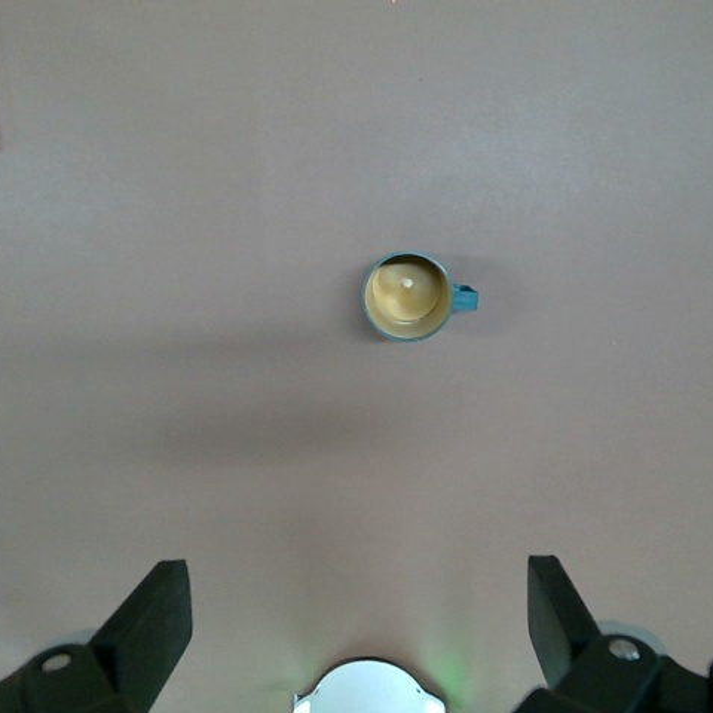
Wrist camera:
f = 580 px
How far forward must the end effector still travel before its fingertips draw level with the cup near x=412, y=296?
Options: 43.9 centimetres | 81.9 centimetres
43.9 centimetres

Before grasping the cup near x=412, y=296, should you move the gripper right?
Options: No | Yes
Yes

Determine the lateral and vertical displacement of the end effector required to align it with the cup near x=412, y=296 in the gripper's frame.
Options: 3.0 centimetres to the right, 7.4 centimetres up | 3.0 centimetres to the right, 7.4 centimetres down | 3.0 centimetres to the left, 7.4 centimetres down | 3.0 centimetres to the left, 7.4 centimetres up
3.0 centimetres to the right, 7.4 centimetres up

